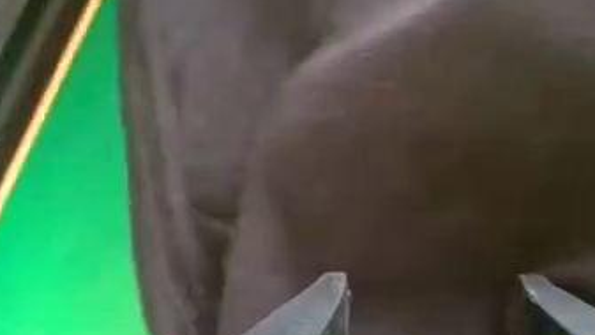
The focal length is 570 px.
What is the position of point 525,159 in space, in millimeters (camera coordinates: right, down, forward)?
(45, -2, 110)

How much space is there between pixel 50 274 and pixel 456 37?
11.7cm

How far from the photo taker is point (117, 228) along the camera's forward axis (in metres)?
0.154

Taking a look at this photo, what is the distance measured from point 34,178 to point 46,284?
3.0 centimetres

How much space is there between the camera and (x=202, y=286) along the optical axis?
135 mm

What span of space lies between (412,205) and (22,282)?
0.105 metres

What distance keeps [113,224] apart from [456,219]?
0.295 ft

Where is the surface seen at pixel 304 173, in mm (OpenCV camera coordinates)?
(2, 1, 123)

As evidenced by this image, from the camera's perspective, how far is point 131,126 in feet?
0.513

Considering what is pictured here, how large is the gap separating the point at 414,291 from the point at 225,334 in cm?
4.2

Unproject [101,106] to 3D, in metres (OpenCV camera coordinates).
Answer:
(-0.054, -0.017, 0.167)

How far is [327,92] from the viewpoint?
0.403ft

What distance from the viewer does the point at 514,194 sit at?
111 mm

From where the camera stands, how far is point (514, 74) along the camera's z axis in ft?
0.362

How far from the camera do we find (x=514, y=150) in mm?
110

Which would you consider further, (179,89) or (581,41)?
(179,89)

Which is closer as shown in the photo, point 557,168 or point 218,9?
point 557,168

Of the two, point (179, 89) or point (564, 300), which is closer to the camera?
point (564, 300)

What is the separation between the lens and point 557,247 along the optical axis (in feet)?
0.359

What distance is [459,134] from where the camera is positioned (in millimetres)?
113

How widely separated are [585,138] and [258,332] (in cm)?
7.4
